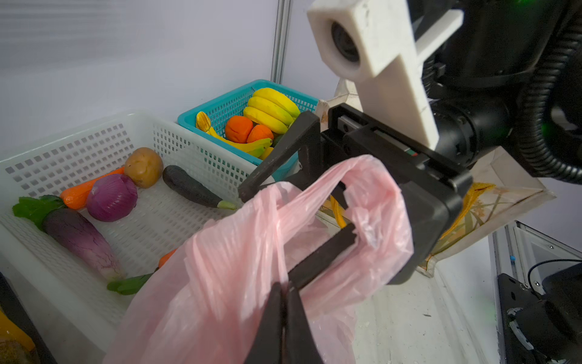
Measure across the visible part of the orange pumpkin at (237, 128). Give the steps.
Actual size ≈ 6.4 cm
Endpoints: (226, 123), (249, 134)
Apparent size = √((249 - 226)² + (134 - 123)²) = 25 px
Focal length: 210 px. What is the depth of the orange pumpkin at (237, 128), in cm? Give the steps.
Distance from the camera = focal length · actual size / apparent size = 210 · 6.4 / 25 = 53.8 cm
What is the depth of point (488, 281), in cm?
39.7
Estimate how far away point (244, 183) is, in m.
0.15
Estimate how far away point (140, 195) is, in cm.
38.8
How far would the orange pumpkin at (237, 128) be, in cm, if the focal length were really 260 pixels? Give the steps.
Distance from the camera = focal length · actual size / apparent size = 260 · 6.4 / 25 = 66.6 cm
